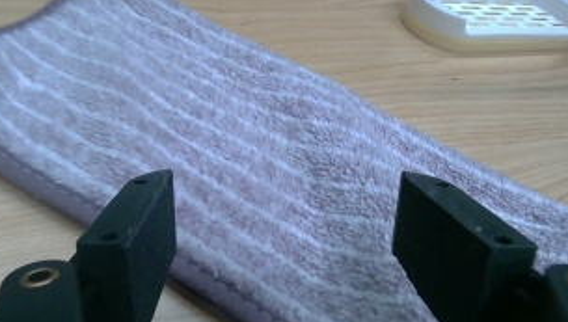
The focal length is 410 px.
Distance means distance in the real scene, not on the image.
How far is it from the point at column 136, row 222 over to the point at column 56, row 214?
9.5 cm
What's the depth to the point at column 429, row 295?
9.1 cm
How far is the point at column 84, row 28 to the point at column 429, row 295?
21.5 cm
